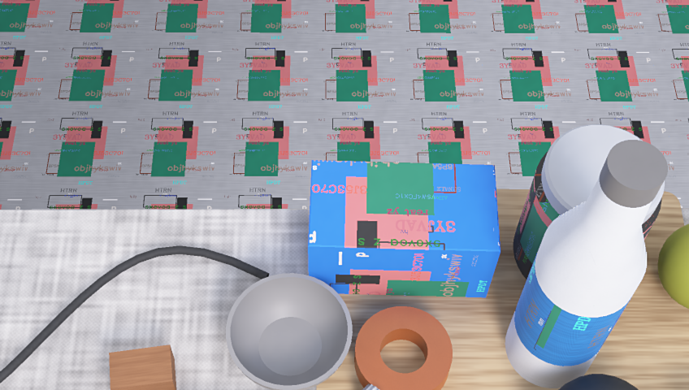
Operator: How far into the scene is the box at <403, 227>, counting from the camera (cm)?
Robot: 66.9 cm
Operator: Depth to the bottle at <586, 270>, please. (in cm)
Robot: 55.9 cm
Operator: Guess how far the bowl at <288, 331> is from the lens. (in cm)
Robot: 70.1 cm
Operator: Need the farther of the surface at <192, 144> and the surface at <678, 373> from the camera.
Robot: the surface at <192, 144>
